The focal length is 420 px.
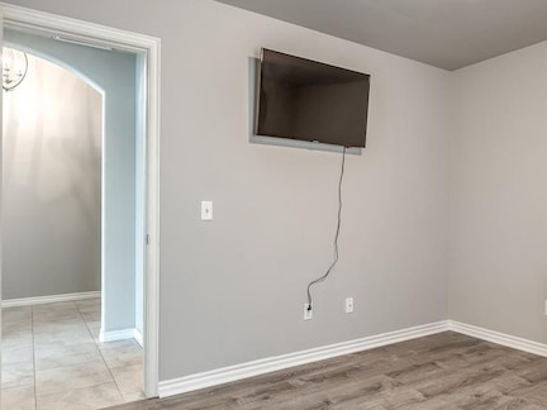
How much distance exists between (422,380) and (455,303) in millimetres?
1316

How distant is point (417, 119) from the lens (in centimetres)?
356

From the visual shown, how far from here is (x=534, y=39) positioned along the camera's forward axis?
2.98m

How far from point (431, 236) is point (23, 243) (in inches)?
173

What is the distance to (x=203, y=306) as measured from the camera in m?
2.59

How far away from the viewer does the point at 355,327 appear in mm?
3189

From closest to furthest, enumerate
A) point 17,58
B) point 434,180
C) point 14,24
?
point 14,24 < point 434,180 < point 17,58

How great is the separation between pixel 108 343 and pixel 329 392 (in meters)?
2.01

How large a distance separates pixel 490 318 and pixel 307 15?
9.13 ft

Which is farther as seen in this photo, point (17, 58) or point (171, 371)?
point (17, 58)

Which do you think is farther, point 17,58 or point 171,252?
point 17,58

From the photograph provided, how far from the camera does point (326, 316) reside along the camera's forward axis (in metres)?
3.06

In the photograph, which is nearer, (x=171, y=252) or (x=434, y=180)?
(x=171, y=252)

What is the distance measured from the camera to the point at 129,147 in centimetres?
378

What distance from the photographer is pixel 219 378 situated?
103 inches

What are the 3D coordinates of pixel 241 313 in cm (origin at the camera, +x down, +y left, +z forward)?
(71, 20, 272)

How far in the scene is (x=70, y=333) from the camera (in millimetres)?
3819

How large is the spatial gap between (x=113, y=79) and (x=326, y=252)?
235cm

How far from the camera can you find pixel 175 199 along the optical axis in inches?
98.5

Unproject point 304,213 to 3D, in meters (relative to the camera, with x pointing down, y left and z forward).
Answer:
(0.06, -0.23, 2.97)

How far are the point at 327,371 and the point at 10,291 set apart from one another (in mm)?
3843

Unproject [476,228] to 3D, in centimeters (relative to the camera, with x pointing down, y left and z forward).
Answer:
(21, -177, 348)

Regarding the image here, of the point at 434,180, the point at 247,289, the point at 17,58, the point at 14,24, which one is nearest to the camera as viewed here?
the point at 14,24
